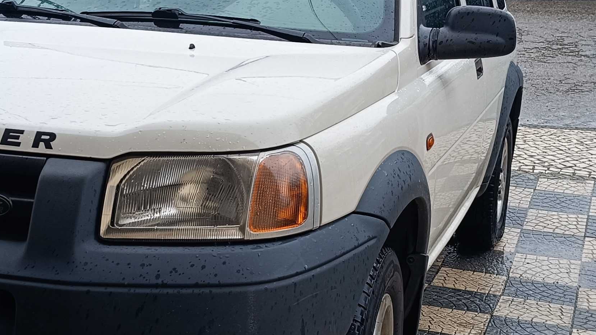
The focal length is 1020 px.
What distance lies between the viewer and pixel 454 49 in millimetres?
3470

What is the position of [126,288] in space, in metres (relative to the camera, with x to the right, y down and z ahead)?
(-0.39, 0.27, 2.28)

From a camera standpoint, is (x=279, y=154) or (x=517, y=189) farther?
(x=517, y=189)

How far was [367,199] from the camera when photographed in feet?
9.03

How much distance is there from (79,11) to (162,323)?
153 centimetres

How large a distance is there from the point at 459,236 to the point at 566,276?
22.7 inches

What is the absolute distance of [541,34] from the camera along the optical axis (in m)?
11.8

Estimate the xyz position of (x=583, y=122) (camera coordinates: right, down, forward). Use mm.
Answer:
(2260, -353, 8180)

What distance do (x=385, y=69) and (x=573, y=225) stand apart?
3059 mm

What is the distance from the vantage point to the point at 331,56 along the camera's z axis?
3098 millimetres

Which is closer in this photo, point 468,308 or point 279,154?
point 279,154

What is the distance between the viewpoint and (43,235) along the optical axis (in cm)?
230

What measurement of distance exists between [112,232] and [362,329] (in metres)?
0.79

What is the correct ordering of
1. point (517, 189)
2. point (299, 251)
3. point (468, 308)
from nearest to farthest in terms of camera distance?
point (299, 251)
point (468, 308)
point (517, 189)

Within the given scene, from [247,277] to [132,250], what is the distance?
0.90 feet

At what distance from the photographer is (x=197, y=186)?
7.91ft

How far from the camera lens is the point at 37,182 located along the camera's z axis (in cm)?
236

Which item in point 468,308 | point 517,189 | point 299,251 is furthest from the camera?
point 517,189

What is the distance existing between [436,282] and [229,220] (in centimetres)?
272

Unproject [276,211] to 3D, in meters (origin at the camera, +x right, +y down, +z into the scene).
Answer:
(-0.05, 0.11, 2.43)

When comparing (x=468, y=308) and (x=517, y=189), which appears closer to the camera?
(x=468, y=308)

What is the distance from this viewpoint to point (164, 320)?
2283 mm

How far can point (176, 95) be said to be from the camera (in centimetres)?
260
